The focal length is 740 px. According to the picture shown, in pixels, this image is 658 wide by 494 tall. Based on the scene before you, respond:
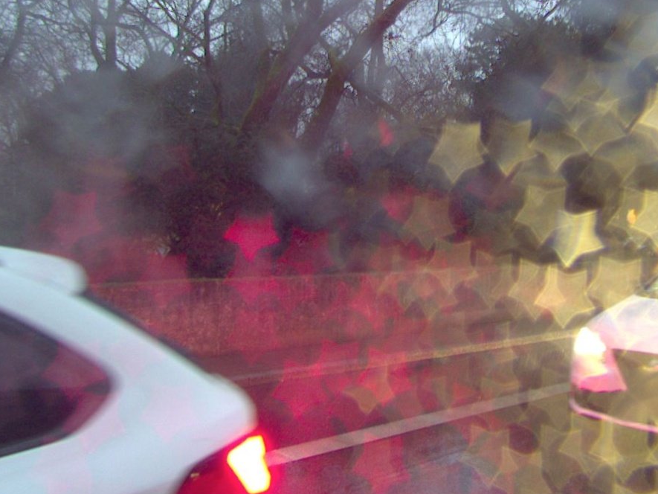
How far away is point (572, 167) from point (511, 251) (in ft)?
6.69

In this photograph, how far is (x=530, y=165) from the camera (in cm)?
1457

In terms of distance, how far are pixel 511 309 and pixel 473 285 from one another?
99cm

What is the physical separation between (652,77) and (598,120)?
224cm

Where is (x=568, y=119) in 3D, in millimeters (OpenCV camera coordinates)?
(4646, -2367, 14250)

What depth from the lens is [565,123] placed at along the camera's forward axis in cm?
1584

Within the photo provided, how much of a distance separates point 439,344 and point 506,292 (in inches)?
104

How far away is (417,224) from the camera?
1154 centimetres

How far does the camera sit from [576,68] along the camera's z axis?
616 inches

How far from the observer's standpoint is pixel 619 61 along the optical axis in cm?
1496

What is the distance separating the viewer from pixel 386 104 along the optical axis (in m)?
23.3

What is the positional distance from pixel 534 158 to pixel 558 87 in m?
1.56

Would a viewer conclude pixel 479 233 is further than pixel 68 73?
No

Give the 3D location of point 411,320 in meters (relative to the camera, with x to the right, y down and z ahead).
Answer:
(1.10, 0.93, 9.84)

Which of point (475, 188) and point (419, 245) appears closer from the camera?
point (419, 245)

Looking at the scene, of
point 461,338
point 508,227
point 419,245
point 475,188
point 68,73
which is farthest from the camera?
point 68,73

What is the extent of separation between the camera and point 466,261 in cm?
1254

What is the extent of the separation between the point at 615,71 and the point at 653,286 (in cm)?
1085

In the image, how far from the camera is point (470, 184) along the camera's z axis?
1273cm

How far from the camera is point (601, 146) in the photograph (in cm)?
1472

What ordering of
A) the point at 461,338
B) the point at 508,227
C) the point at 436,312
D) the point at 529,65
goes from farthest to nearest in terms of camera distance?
the point at 529,65 > the point at 508,227 > the point at 436,312 > the point at 461,338

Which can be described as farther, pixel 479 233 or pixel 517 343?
pixel 479 233

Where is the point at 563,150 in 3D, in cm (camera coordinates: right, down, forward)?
(463, -182, 1454)
